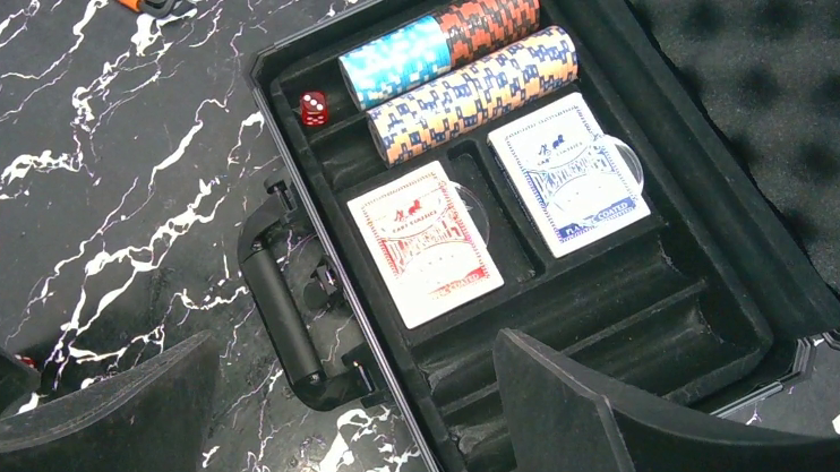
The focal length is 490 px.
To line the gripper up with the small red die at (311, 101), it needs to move 0.03 metres left.
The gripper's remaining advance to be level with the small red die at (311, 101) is 0.23 metres.
